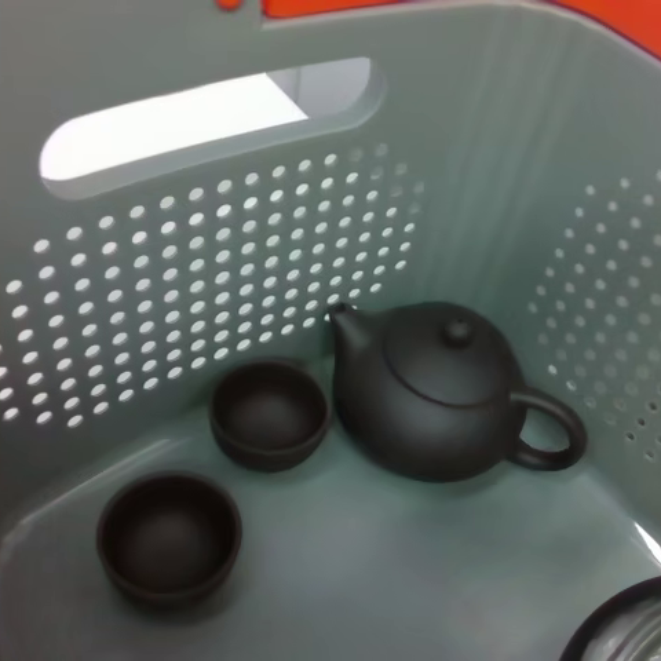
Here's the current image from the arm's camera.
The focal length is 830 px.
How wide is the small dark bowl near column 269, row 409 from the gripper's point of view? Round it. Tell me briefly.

It's about 5 cm across.

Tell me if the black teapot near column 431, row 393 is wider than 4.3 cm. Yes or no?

yes

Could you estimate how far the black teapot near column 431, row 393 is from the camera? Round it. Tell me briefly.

32 cm or so.

